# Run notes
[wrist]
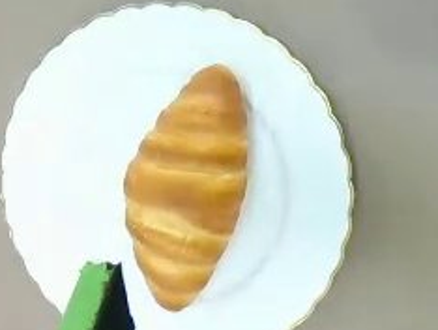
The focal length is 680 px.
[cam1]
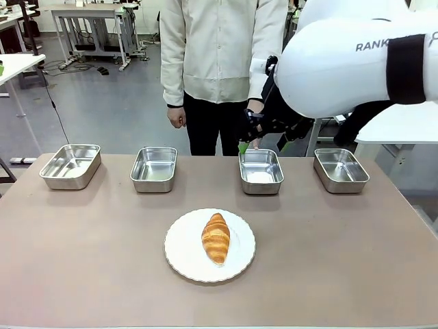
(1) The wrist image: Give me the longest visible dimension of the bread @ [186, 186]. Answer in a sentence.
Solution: A ruler laid along the bread @ [186, 186] would read about 12.7 centimeters.
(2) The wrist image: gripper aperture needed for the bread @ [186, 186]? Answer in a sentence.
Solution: The bread @ [186, 186] is approximately 6.5 centimeters in width.
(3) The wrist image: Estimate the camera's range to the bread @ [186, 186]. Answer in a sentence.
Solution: The bread @ [186, 186] has a depth from the camera of 36.3 centimeters.
